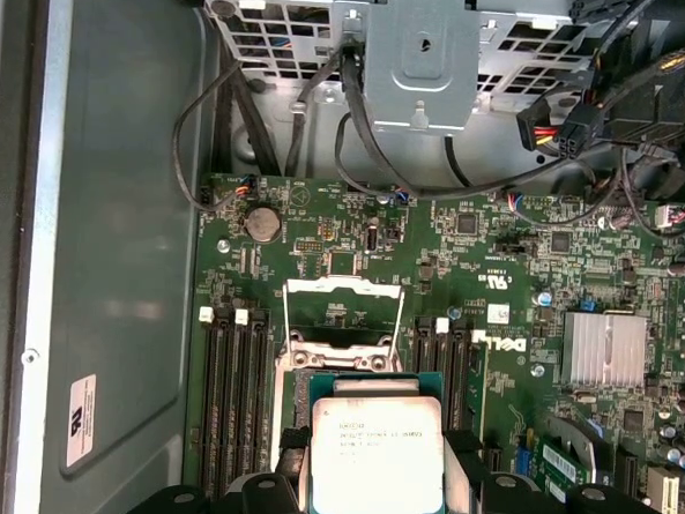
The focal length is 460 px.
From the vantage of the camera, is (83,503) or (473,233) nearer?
(83,503)

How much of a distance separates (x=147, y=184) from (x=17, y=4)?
9.0 centimetres

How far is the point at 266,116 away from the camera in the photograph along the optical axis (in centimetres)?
29.7

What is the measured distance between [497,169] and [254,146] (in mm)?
155

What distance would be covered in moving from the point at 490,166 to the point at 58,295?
0.249 metres

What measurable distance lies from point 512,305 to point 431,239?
0.208ft

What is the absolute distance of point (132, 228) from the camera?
200mm

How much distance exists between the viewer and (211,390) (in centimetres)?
27.1

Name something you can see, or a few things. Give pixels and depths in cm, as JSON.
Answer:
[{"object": "cpu cover", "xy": [343, 285], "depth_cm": 26.6}]

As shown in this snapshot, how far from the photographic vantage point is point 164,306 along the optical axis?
241mm

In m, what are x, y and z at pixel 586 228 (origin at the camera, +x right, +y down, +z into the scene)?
(0.149, -0.018, 0.277)

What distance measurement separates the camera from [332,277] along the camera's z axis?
10.41 inches

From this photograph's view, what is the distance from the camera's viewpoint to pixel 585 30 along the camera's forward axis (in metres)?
0.209

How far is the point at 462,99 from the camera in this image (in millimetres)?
197

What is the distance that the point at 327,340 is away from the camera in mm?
275

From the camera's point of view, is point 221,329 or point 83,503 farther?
point 221,329

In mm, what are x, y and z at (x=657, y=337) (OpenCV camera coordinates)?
(193, 50, 274)

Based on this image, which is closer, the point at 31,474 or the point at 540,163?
the point at 31,474
